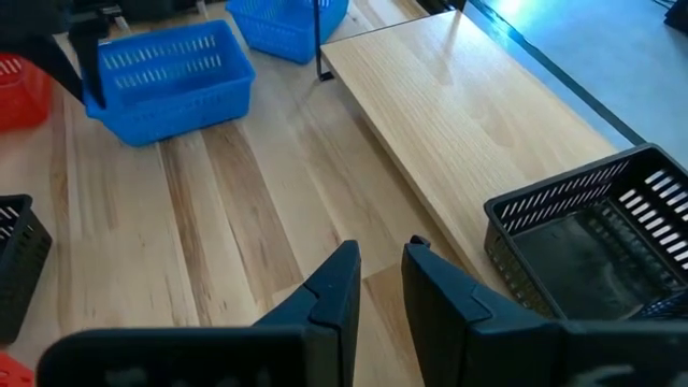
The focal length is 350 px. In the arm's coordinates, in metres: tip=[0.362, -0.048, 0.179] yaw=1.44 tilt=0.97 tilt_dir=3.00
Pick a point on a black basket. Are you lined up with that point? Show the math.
Black basket: pixel (25, 238)
Where the gripper would land if lowered vertically: (359, 362)
Offset right in the image ≈ -0.257 m
Offset up in the image ≈ 0.077 m
Image right, in the arm's axes = (cos(yaw), sin(yaw)) = (cos(1.44), sin(1.44)) = (0.130, 0.991)
Image up, in the arm's axes = (-sin(yaw), cos(yaw)) = (-0.991, 0.130)
Move = offset right * image right + offset up * image up = -0.257 * (0.130, 0.991) + 0.077 * (-0.991, 0.130) = (-0.110, -0.245) m
Target = tip + move = (0.362, -0.048) + (-0.110, -0.245) = (0.252, -0.293) m
Distance to move = sqrt((-0.110)^2 + (-0.245)^2) = 0.269 m
Lined up (within 0.02 m)? 0.269 >= 0.02, so no
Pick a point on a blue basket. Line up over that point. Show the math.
Blue basket: pixel (177, 74)
Where the gripper would land if lowered vertically: (359, 362)
Offset right in the image ≈ -0.218 m
Offset up in the image ≈ 0.314 m
Image right, in the arm's axes = (cos(yaw), sin(yaw)) = (cos(1.44), sin(1.44)) = (0.130, 0.991)
Image up, in the arm's axes = (-sin(yaw), cos(yaw)) = (-0.991, 0.130)
Move = offset right * image right + offset up * image up = -0.218 * (0.130, 0.991) + 0.314 * (-0.991, 0.130) = (-0.340, -0.175) m
Target = tip + move = (0.362, -0.048) + (-0.340, -0.175) = (0.022, -0.223) m
Distance to move = sqrt((-0.340)^2 + (-0.175)^2) = 0.382 m
Lined up before the move (within 0.02 m)? 0.382 >= 0.02, so no
